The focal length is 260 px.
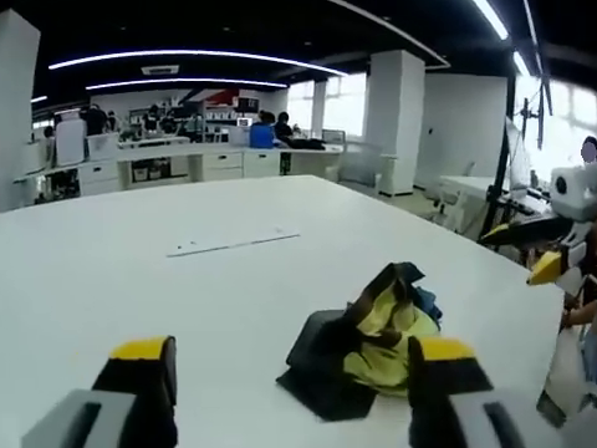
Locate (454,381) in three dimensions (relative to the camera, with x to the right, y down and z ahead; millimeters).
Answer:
(53, 52, 65)

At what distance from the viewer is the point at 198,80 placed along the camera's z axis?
5.10 meters

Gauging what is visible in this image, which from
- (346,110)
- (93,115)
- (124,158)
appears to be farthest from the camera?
(346,110)

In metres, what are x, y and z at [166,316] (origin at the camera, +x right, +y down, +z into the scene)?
(-0.181, 0.126, 0.310)

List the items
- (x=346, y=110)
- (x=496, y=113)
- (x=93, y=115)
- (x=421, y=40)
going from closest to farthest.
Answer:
(x=93, y=115), (x=421, y=40), (x=496, y=113), (x=346, y=110)

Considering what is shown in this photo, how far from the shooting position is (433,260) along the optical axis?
522 millimetres

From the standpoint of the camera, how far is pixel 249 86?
5.81 m

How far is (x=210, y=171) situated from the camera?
7.460 ft

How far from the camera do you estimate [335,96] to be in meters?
5.54

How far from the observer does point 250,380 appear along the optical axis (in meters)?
0.24

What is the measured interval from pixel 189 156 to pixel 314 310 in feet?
7.13

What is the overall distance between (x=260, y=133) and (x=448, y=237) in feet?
7.53

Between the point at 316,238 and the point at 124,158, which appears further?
the point at 124,158

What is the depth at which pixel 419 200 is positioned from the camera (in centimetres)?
402.3

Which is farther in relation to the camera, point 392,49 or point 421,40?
point 392,49

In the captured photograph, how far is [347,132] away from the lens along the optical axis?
5.39 metres

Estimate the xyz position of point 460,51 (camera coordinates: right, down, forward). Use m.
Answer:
(2.642, -2.784, 2.939)

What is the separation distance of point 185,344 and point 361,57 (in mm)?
5261

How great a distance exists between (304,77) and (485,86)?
4.15 m

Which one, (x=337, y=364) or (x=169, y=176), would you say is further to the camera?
(x=169, y=176)

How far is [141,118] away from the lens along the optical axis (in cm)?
469.8

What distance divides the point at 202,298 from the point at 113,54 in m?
4.75

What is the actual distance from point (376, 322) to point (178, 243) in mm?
438
